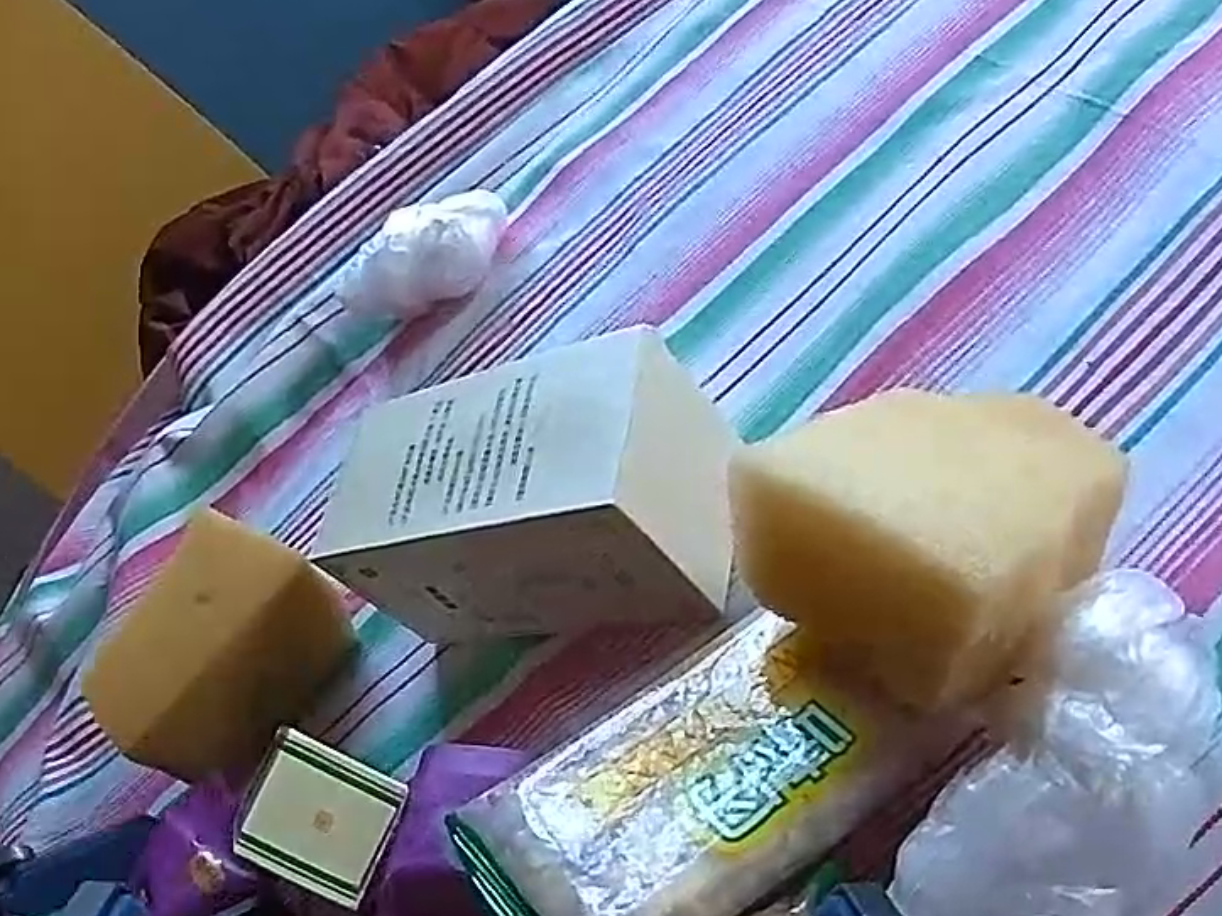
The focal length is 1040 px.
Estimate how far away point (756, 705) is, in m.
0.190
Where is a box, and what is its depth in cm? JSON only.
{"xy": [533, 497], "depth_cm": 22.7}
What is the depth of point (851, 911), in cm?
10.7
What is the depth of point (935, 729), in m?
0.174
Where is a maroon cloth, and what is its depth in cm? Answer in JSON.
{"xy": [420, 70], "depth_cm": 65.1}
